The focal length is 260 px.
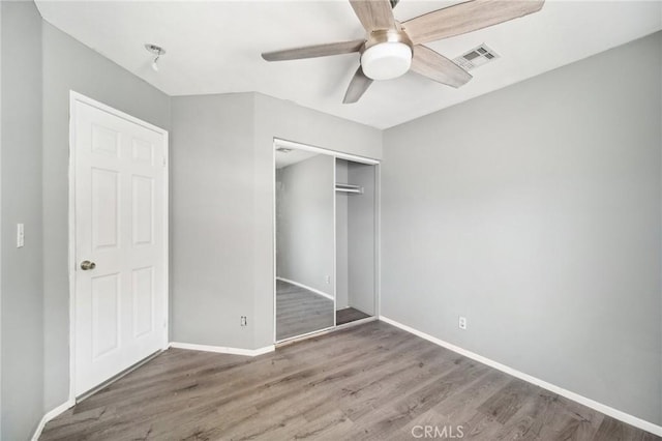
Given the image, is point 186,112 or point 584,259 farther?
point 186,112

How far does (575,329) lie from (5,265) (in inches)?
148

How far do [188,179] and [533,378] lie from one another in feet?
12.1

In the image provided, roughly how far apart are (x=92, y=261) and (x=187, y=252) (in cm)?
74

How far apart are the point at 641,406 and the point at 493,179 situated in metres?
1.87

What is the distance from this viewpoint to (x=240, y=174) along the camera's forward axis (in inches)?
103

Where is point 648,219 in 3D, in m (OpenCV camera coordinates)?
(2.11, 0.00, 1.70)

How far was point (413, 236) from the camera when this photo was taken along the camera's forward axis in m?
3.16

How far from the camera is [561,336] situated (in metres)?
2.05

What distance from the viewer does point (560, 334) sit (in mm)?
2053

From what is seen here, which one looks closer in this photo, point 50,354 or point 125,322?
point 50,354

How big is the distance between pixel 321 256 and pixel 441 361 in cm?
172

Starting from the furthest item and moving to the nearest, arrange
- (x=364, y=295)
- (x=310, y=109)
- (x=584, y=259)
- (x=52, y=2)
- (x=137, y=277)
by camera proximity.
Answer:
(x=364, y=295), (x=310, y=109), (x=137, y=277), (x=584, y=259), (x=52, y=2)

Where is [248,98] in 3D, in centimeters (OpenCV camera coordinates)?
(-83, -122, 257)

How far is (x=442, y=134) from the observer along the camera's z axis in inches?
113

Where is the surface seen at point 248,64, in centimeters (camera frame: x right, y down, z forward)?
(-68, -128, 210)

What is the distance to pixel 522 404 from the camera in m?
1.93

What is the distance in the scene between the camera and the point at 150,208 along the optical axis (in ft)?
8.00

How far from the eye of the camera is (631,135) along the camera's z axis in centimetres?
177

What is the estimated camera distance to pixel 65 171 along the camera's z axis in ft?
5.95

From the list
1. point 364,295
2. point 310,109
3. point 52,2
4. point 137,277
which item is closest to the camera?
point 52,2

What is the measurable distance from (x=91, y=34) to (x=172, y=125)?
3.04ft
